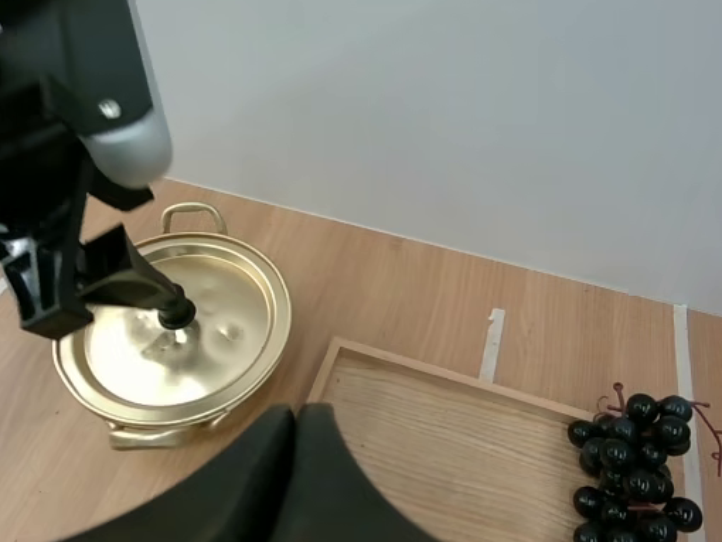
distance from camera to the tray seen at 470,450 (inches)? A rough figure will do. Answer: The tray seen at 470,450 sits about 16 inches away.
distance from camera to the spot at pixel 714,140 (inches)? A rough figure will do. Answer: The spot at pixel 714,140 sits about 15 inches away.
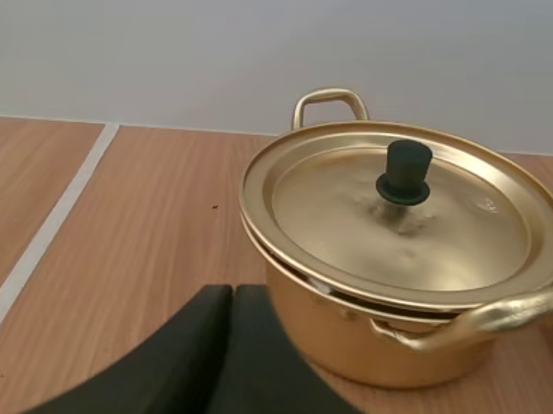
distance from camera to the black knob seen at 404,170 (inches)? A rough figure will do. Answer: The black knob seen at 404,170 sits about 11 inches away.
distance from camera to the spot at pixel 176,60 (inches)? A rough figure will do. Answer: The spot at pixel 176,60 sits about 18 inches away.
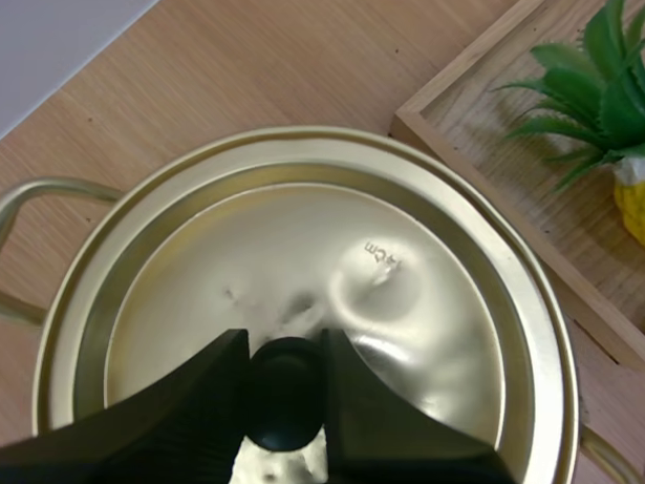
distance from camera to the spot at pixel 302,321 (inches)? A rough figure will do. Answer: The spot at pixel 302,321 sits about 5 inches away.
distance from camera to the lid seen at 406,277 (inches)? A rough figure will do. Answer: The lid seen at 406,277 sits about 5 inches away.
